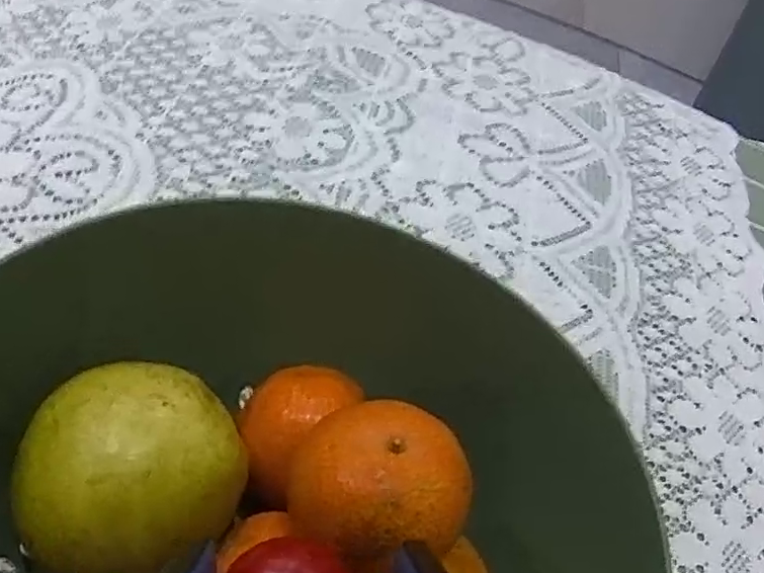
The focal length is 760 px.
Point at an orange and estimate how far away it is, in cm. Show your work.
Pixel: (380, 476)
Edge pixels: (287, 479), (473, 479)
Size in the image = 473 − 287 = 186 px
Actual size ≈ 4.7 cm
Depth = focal length × actual size / size in the image = 760 × 4.7 / 186 = 19.2 cm
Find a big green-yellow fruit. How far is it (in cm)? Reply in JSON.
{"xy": [130, 471], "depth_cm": 18.6}
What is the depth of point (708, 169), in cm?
42.1
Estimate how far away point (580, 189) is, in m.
0.38
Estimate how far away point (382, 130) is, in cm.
38.0
